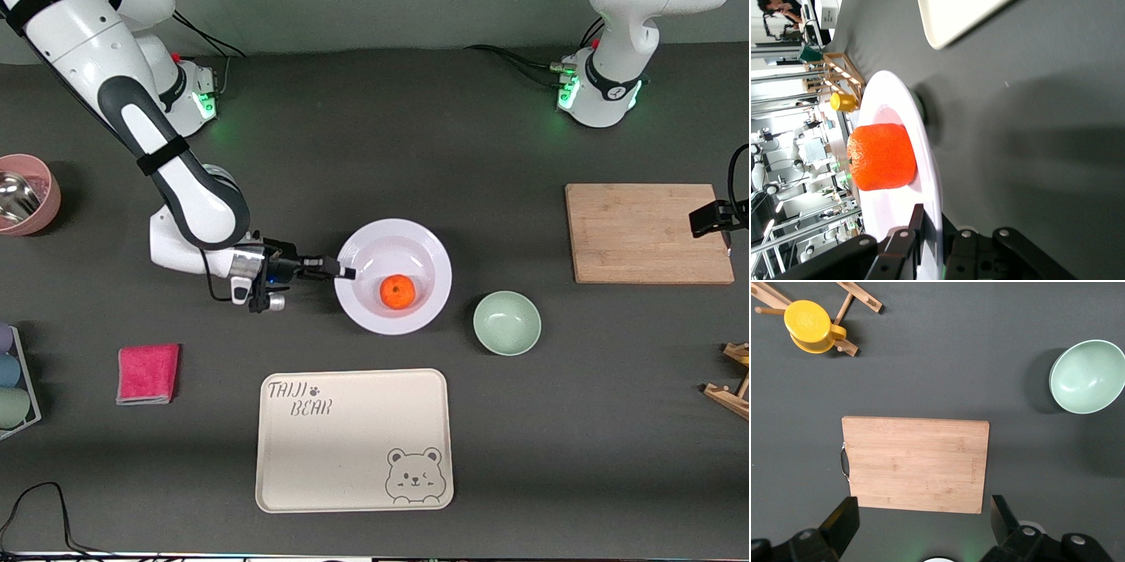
**What depth does the camera see the orange located at (880, 156) at, in millimetres? Just the number.**
190

**What distance separates point (1037, 171) from the camera, in millimetres? Just the number.**
245

**How far off is point (1092, 174) from whoever took this picture, in millimetres? Just the number.**
196

**Say the depth of point (923, 17). [millimetres] Just the number.**
340

**What is the depth value of point (1096, 167), in millimetres? Just the number.**
192

**Guess how far point (854, 252) is from the lens. [millimetres] Just the number.**
102

**What's the depth of point (868, 148) in this frame, in millimetres? Just the number.**
189

**Tell me if point (1044, 37) is beyond 83 millimetres from the camera. True or false?**
True

